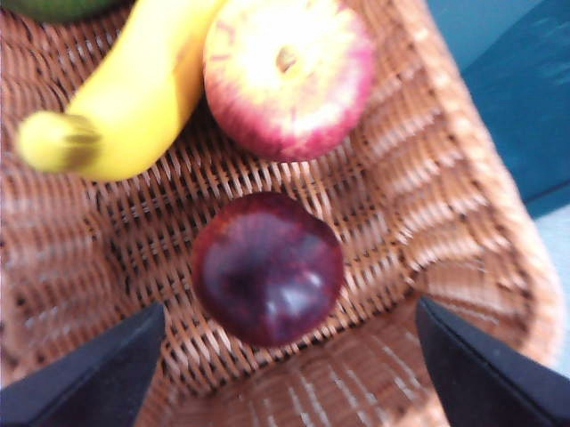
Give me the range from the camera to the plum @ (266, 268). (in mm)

About 137mm

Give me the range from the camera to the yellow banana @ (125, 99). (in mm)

About 144mm

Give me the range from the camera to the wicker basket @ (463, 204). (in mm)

About 169mm

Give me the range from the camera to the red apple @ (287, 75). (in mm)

About 148mm

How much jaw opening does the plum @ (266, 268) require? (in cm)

About 5.6cm

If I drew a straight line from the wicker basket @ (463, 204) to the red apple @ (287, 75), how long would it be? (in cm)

About 9.0cm

